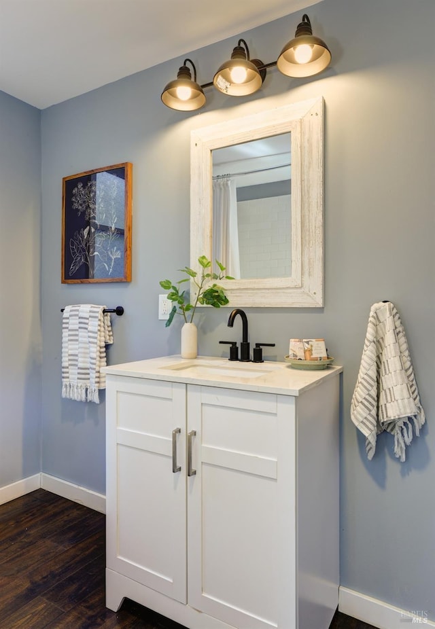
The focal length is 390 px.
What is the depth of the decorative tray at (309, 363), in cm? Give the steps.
Edges: (285, 362), (332, 363)
Real span ~ 17.6 cm
Apparent span = sqrt((332 - 285)**2 + (363 - 362)**2) = 47 px
Depth = focal length * real span / apparent span = 390 * 17.6 / 47 = 146.0 cm
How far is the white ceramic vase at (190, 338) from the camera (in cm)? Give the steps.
Edges: (189, 322), (189, 359)
Real span ~ 17.3 cm
Apparent span = 359 - 322 = 37 px
Depth = focal length * real span / apparent span = 390 * 17.3 / 37 = 182.4 cm
